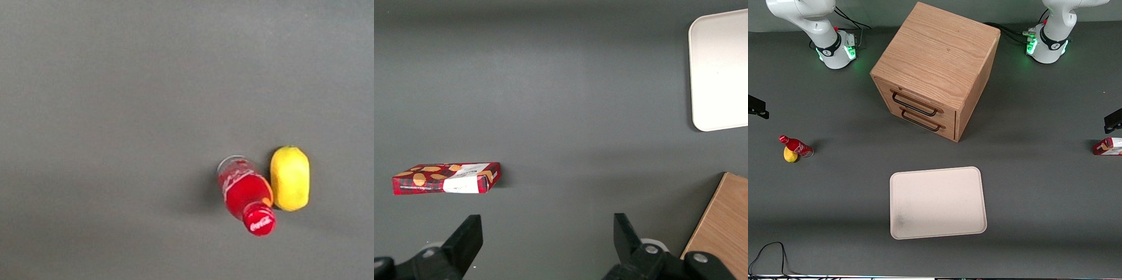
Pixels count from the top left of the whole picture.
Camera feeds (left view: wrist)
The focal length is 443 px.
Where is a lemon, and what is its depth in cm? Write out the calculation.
Position in the image: (289, 177)
Edges: (289, 146), (289, 211)
Apparent size = 211 - 146 = 65 px
True size ≈ 8.0 cm
Depth = focal length * true size / apparent size = 443 * 8.0 / 65 = 54.5 cm
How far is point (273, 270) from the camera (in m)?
0.61
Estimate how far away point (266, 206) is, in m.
0.41
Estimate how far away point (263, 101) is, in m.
0.56
